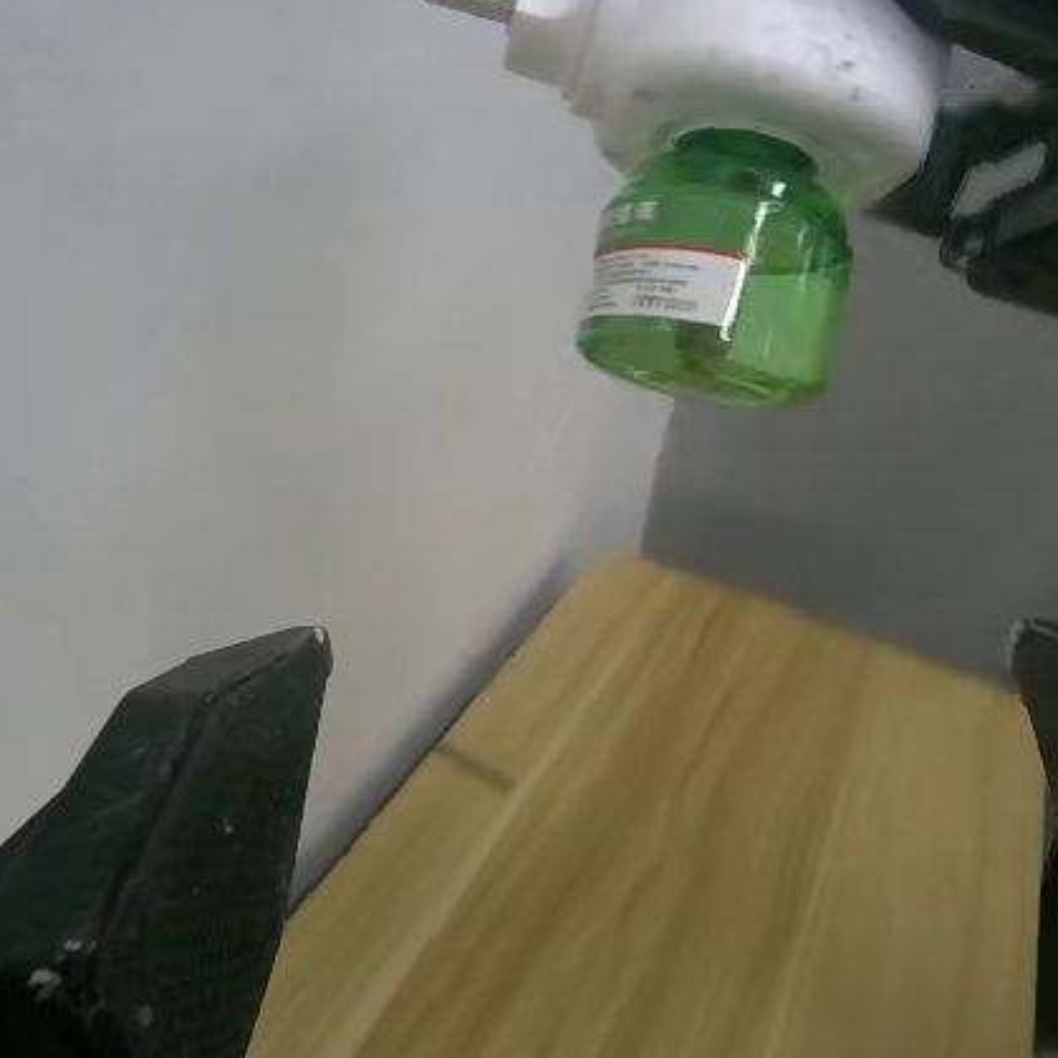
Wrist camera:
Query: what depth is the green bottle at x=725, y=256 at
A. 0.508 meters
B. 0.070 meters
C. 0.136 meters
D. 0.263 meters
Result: C
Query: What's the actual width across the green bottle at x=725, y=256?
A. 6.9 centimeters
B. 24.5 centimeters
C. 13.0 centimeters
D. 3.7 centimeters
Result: D
